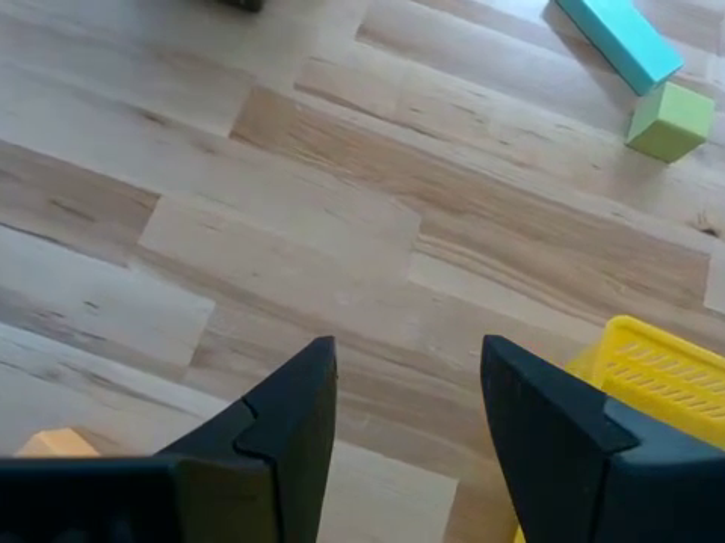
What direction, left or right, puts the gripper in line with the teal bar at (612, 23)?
Right
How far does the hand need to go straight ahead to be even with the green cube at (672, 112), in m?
0.198 m
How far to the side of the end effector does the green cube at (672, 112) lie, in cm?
16.2 cm right
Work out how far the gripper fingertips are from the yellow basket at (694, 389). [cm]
19.8 cm
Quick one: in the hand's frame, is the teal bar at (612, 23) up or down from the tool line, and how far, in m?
0.096 m up
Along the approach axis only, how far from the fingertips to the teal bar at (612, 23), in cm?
24.9 cm
